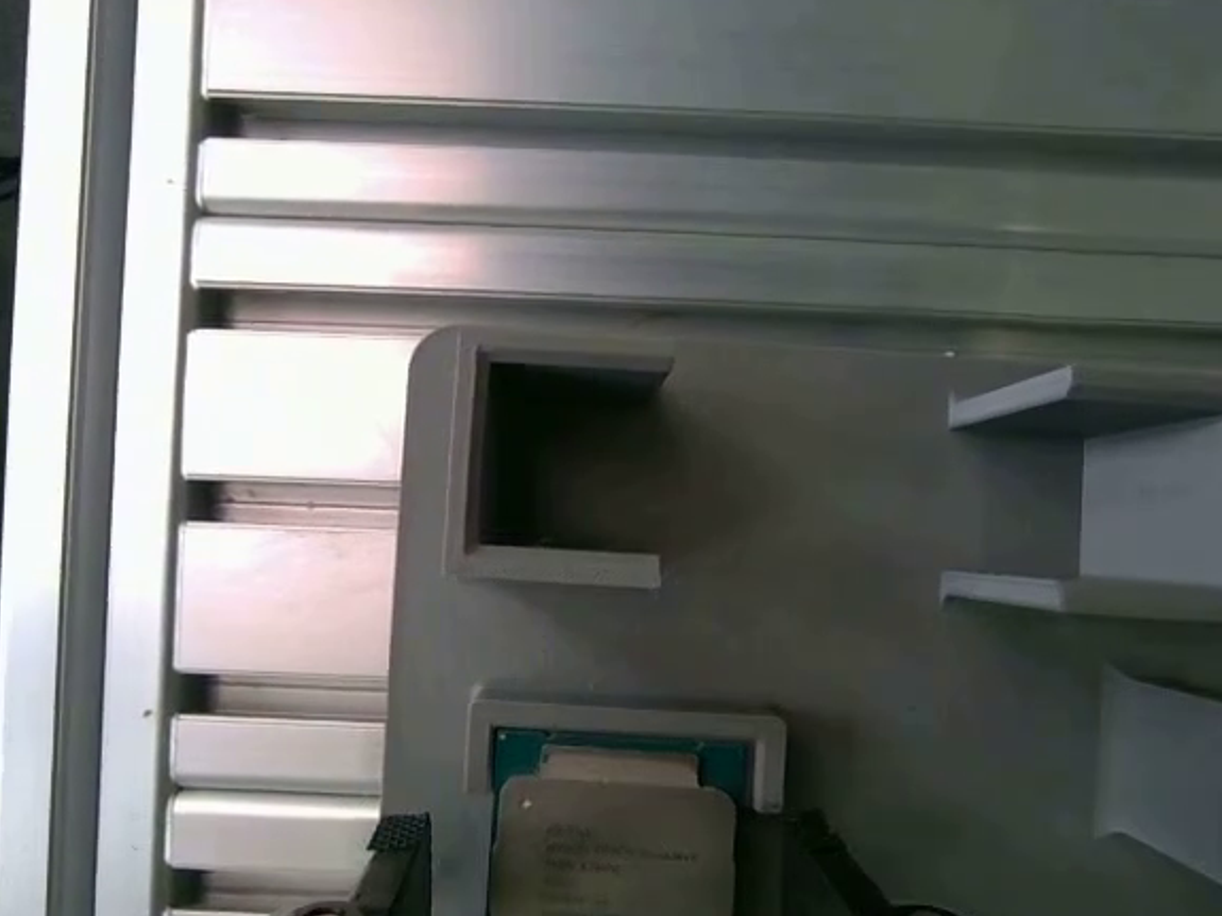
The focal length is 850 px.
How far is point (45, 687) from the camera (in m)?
0.171
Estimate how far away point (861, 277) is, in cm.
17.3
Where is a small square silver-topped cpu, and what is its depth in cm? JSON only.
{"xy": [613, 872], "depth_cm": 14.9}
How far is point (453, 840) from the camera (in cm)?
16.2
